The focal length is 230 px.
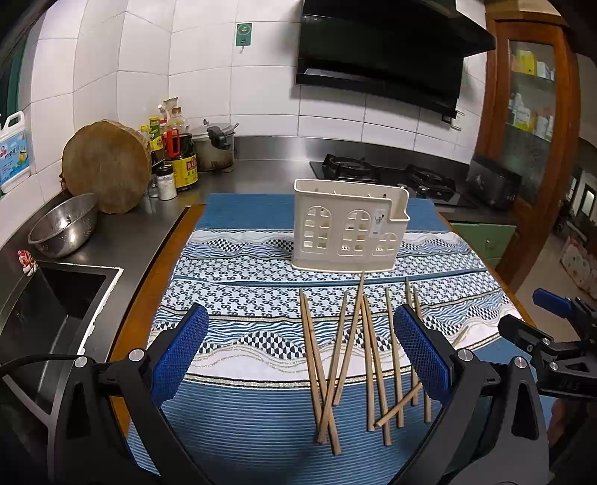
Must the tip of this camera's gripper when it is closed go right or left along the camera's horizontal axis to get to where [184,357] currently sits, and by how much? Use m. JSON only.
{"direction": "left", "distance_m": 0.049}

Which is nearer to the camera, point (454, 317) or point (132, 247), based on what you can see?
point (454, 317)

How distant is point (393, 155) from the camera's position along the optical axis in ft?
3.635

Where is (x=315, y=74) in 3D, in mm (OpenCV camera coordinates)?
(68, -752, 835)

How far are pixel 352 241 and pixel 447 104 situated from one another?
3.840 ft

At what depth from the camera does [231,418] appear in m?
0.188

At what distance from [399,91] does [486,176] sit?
2.009 ft

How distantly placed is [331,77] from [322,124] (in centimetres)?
24.9

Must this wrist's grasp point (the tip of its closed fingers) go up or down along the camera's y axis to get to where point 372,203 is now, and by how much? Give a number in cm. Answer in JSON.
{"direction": "up", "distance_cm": 9.0}

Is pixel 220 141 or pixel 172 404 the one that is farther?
pixel 220 141

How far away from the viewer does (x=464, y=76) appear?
83.8 centimetres

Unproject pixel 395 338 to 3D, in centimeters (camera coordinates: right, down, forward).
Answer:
(13.3, 13.7, 28.5)

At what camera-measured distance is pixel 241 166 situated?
96.1 centimetres

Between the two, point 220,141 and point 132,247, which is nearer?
point 132,247

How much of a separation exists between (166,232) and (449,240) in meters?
0.721

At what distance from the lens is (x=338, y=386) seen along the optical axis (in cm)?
23.0

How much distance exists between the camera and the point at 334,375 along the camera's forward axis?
241mm

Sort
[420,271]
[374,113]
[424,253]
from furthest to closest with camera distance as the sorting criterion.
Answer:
[374,113], [424,253], [420,271]

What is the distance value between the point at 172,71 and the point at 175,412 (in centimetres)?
125.9

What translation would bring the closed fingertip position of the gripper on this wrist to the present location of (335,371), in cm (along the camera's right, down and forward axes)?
(4.2, 12.3, 11.5)

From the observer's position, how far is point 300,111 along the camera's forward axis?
3.193ft

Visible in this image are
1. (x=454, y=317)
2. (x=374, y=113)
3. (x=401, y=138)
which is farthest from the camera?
(x=401, y=138)

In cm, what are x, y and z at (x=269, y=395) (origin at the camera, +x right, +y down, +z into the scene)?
(-3.5, 17.6, 21.9)

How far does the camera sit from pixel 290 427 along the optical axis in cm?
18.7

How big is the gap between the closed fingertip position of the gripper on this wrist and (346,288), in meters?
0.257

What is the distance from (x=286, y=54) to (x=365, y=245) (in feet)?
3.202

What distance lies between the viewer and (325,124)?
1020 millimetres
